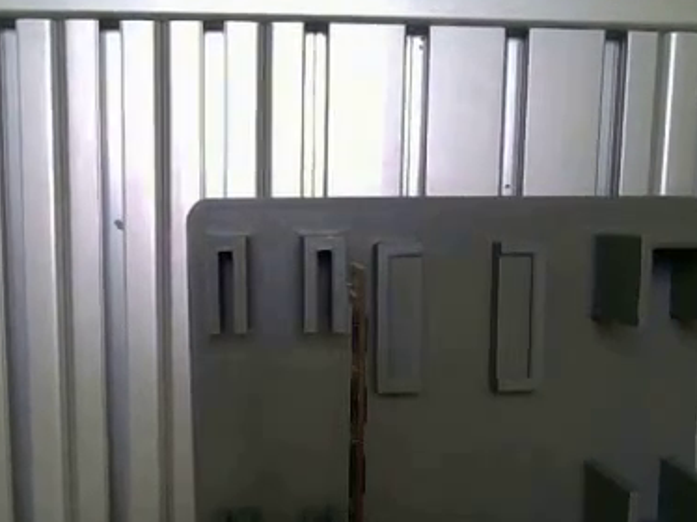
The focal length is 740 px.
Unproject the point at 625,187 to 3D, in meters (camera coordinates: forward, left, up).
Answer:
(0.306, -0.110, 0.029)

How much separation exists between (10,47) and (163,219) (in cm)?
8.8

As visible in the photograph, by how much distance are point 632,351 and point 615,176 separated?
2.78 inches

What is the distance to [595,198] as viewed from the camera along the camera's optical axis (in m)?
0.298

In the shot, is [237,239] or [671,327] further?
[671,327]

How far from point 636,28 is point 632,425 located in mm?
158

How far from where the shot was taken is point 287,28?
29.0 centimetres

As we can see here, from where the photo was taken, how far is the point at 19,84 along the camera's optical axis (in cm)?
28.1

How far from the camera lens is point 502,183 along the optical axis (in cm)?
30.2

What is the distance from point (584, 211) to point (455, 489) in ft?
0.398

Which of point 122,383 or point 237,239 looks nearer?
point 237,239

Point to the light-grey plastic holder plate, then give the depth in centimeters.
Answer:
(481, 450), 29.6 centimeters

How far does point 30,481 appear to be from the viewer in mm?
286

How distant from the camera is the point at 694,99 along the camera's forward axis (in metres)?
0.308

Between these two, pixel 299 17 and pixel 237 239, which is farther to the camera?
pixel 299 17

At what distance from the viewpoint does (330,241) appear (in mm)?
265

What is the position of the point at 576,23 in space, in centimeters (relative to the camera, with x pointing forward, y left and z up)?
(30.2, -8.8, 9.2)

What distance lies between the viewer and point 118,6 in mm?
281
